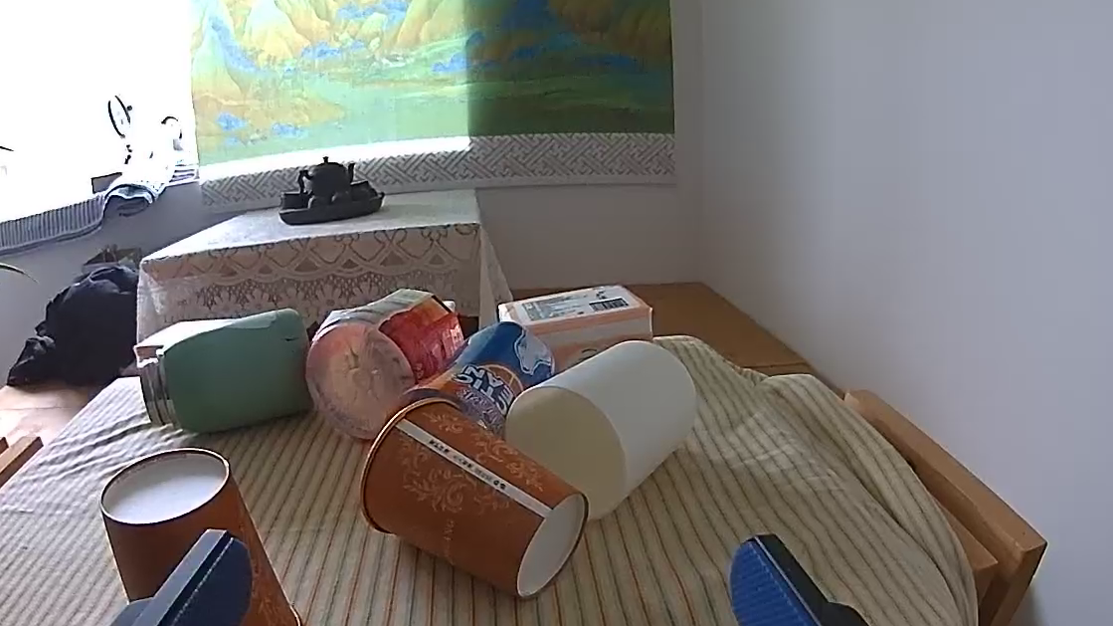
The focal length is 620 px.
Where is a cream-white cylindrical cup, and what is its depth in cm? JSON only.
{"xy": [604, 421], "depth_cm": 28.2}
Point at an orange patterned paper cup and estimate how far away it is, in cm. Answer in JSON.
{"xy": [444, 484], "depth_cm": 25.7}
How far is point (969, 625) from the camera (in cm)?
22.4
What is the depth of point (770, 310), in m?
1.448
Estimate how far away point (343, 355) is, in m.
0.385
